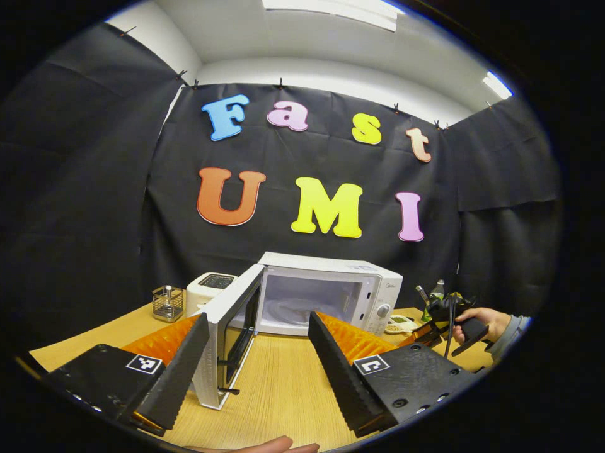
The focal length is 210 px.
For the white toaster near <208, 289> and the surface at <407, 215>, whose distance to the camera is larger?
surface at <407, 215>
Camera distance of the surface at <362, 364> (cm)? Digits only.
7.0
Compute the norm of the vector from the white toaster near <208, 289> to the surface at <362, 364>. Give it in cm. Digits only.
46.3
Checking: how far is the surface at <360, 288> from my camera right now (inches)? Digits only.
19.9
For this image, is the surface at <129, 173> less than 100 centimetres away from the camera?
Yes.
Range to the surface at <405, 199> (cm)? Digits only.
97.4
